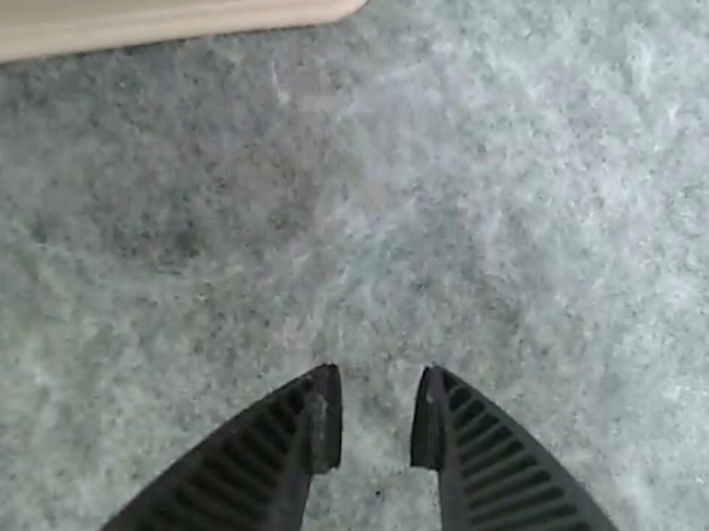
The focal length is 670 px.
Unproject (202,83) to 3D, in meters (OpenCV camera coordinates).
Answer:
(-0.032, -0.039, 0.146)

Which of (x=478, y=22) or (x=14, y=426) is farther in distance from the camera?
(x=478, y=22)

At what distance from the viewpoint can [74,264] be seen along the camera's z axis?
0.14 metres

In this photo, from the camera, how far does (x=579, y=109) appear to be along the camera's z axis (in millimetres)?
174

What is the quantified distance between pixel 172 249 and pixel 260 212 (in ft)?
0.07

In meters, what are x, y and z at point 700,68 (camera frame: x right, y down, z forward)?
(0.099, -0.056, 0.188)

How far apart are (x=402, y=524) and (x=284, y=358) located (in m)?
0.04

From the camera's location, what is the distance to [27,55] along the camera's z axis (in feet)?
0.43

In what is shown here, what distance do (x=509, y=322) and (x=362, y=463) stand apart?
4.8cm

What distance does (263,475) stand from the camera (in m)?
0.10

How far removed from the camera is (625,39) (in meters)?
0.18

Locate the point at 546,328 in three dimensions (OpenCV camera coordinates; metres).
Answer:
(0.047, 0.016, 0.162)

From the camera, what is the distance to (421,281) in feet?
0.51

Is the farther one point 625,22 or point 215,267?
point 625,22

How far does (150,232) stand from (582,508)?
9.6 centimetres

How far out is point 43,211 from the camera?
135 mm

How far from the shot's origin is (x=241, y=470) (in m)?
0.10

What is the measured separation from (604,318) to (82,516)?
12.6 cm

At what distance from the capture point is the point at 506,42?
0.558ft

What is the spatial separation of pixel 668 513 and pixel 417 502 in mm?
69

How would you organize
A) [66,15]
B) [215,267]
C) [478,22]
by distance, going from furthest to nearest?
[478,22], [215,267], [66,15]

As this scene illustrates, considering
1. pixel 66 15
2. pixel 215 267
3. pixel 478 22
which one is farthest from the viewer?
pixel 478 22
